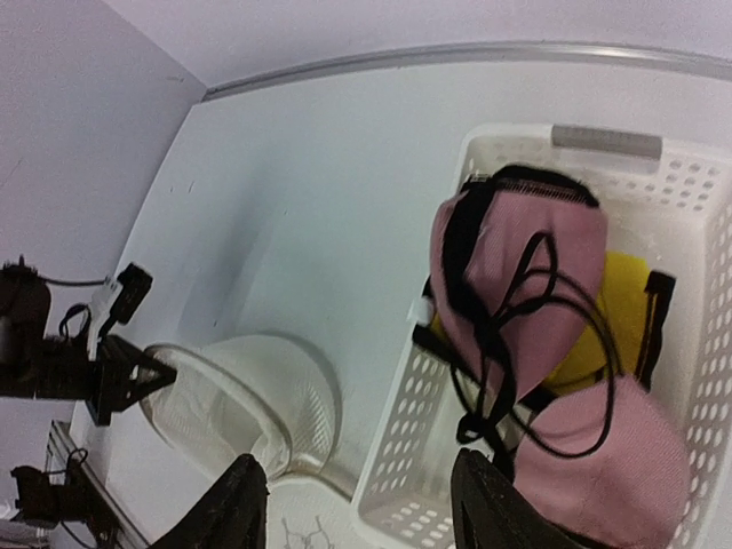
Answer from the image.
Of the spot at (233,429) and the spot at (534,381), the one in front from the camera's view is the spot at (534,381).
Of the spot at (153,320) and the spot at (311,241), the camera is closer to the spot at (311,241).
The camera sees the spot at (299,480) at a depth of 328 millimeters.
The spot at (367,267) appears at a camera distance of 371 millimeters.
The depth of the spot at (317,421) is 334 millimeters.
